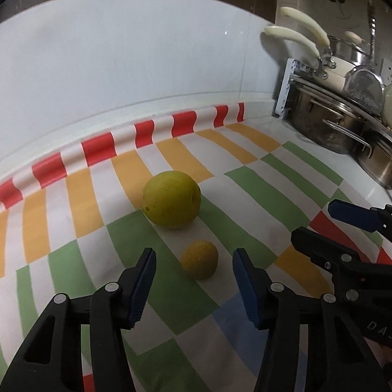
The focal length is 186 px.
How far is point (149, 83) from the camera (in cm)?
21.7
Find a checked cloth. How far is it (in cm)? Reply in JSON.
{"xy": [272, 193], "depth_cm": 20.6}
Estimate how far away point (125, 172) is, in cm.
21.6
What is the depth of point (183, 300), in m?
0.123
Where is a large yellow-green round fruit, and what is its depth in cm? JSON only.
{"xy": [171, 199], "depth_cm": 13.9}
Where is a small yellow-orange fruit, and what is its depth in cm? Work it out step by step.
Location: (199, 259)
Endpoints: (192, 279), (207, 241)
Size in pixels = sqrt((207 - 192)**2 + (279 - 241)**2) = 41 px
Actual size ~ 3.0 cm
Distance = focal length * actual size / size in pixels = 186 * 3.0 / 41 = 13.6 cm
